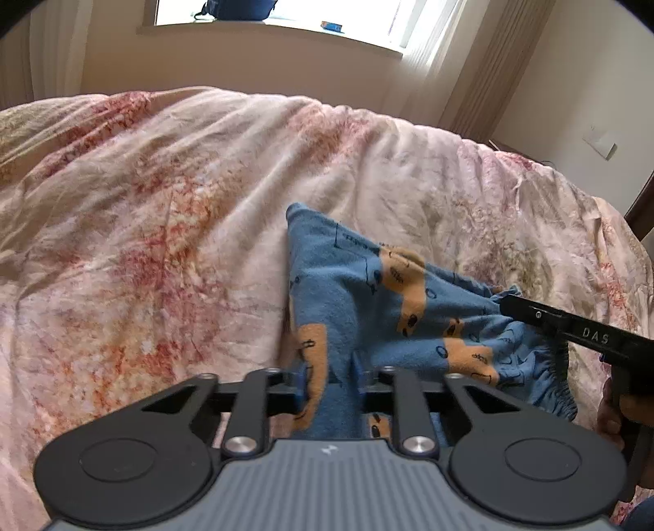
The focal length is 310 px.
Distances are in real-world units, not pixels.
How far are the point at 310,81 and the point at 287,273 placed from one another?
1391mm

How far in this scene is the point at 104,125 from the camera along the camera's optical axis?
220mm

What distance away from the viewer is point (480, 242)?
28.4 cm

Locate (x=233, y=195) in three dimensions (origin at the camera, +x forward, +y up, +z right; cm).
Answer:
(23.1, 7.1, -7.9)

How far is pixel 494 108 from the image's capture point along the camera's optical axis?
4.072 feet

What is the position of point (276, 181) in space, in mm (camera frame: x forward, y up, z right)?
(250, 87, -47)

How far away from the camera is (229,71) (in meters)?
1.104

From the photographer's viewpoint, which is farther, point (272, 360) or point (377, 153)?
point (377, 153)

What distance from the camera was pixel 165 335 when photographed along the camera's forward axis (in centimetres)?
15.8

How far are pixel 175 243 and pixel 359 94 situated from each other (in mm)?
1454

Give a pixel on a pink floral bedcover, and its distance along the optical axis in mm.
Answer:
(163, 244), 188 mm

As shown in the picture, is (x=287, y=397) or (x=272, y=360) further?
(x=272, y=360)

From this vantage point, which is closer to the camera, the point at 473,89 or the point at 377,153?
the point at 377,153

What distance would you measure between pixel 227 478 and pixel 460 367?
16.3 cm

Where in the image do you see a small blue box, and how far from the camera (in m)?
(332, 25), 1.201 m

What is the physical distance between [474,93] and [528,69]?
1.228 ft

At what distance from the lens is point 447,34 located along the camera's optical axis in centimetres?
97.3

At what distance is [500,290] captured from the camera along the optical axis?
25.5 cm

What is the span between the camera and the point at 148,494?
0.125ft
